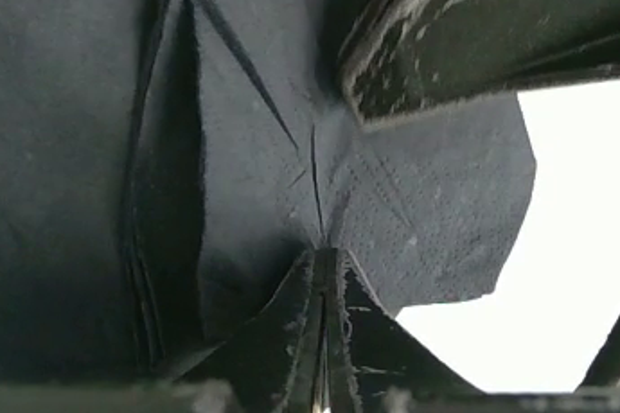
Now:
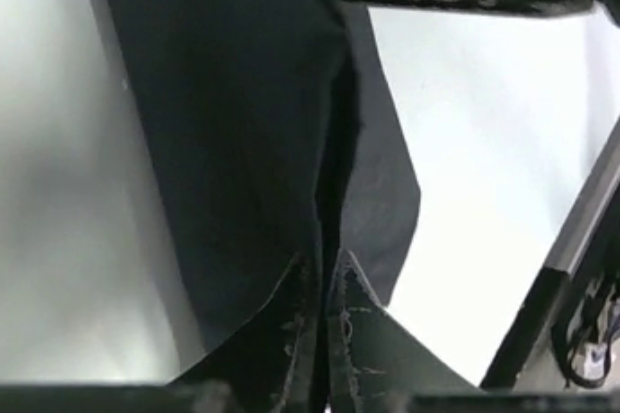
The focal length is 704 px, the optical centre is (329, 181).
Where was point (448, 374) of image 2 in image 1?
on the gripper
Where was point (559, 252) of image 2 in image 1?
out of view
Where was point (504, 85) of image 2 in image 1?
out of view
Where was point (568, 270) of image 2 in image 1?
out of view
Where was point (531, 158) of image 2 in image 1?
out of view
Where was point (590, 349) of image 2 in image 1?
out of view
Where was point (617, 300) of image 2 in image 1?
out of view
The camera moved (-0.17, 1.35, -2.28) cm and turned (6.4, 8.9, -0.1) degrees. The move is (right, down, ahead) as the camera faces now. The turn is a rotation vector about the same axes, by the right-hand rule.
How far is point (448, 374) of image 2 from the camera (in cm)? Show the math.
Match in image 1: it moves with the camera, so can't triangulate
Depth by eye ~ 8.5 cm
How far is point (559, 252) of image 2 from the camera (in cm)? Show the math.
Match in image 1: out of view, so can't triangulate
Depth by eye ~ 41.0 cm
